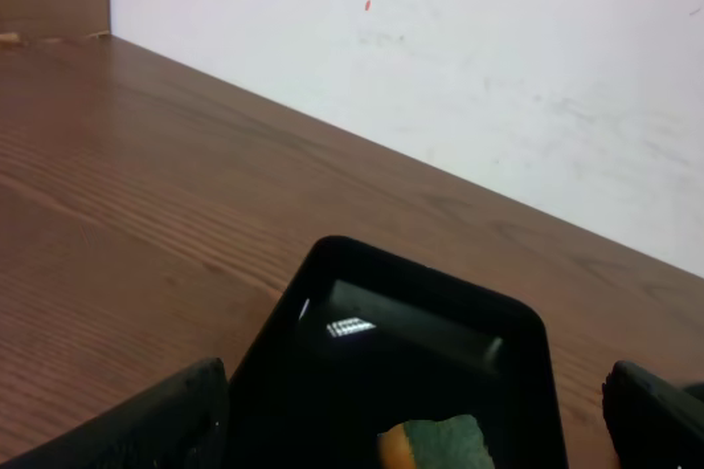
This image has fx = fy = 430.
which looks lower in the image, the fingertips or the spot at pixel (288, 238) the fingertips
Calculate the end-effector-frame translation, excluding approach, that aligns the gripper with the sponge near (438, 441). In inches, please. 0.5 inches to the right and 5.2 inches down
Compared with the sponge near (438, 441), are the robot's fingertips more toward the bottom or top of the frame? top
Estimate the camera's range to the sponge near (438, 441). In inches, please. 9.2 inches
